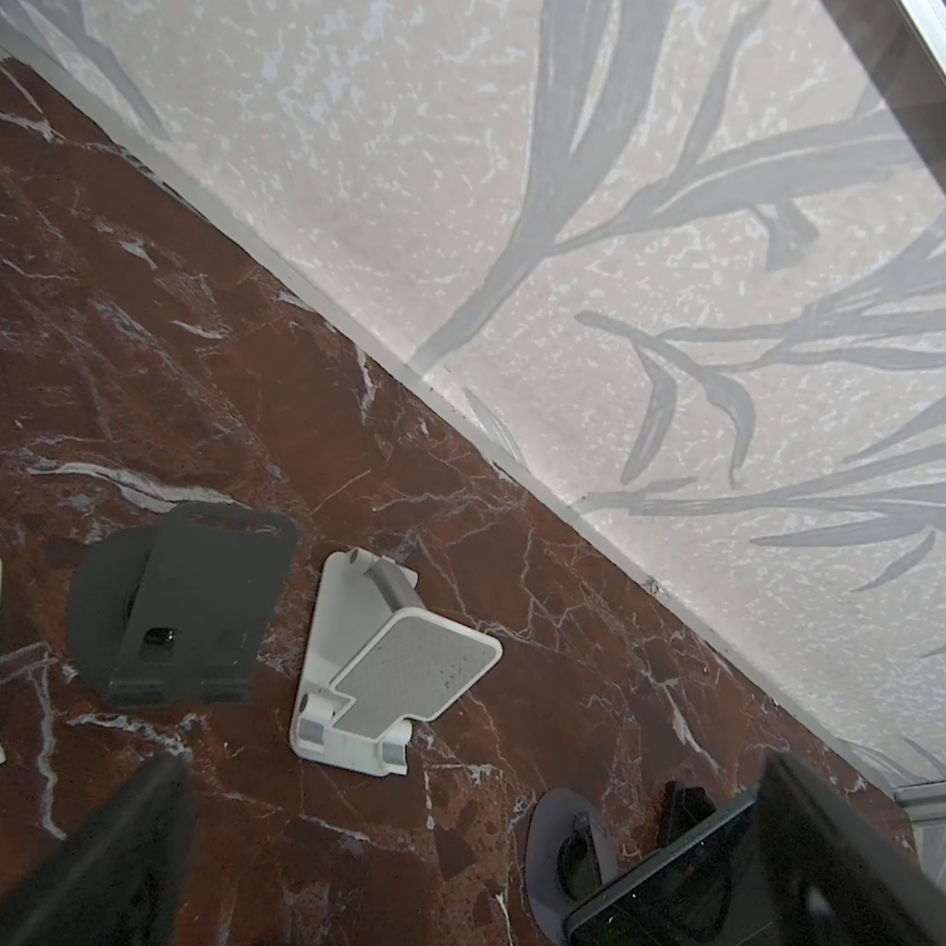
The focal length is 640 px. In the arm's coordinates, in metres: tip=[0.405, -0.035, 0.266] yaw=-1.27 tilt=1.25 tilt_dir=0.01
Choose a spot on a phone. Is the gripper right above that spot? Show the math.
Phone: at (662, 888)
Where the gripper would land: (33, 916)
Gap right in the picture ≈ 0.273 m
Gap up in the picture ≈ 0.014 m
Picture right, in the arm's axes = (cos(yaw), sin(yaw)) = (cos(-1.27), sin(-1.27)) = (0.296, -0.955)
Picture up, in the arm's axes = (-sin(yaw), cos(yaw)) = (0.955, 0.296)
Move = gap right × picture right + gap up × picture up = 0.273 × (0.296, -0.955) + 0.014 × (0.955, 0.296) = (0.094, -0.257) m
Goal = tip + move = (0.405, -0.035) + (0.094, -0.257) = (0.499, -0.292) m
Distance to move = √(0.094² + (-0.257)²) = 0.274 m
Lined up (within 0.02 m)? 0.274 ≥ 0.02, so no
